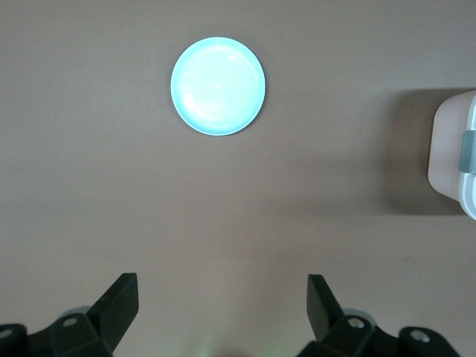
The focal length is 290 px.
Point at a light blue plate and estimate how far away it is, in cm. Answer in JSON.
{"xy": [217, 83], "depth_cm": 57.3}
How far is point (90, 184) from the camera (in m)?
0.628
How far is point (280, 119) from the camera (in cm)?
58.7
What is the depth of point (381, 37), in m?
0.550
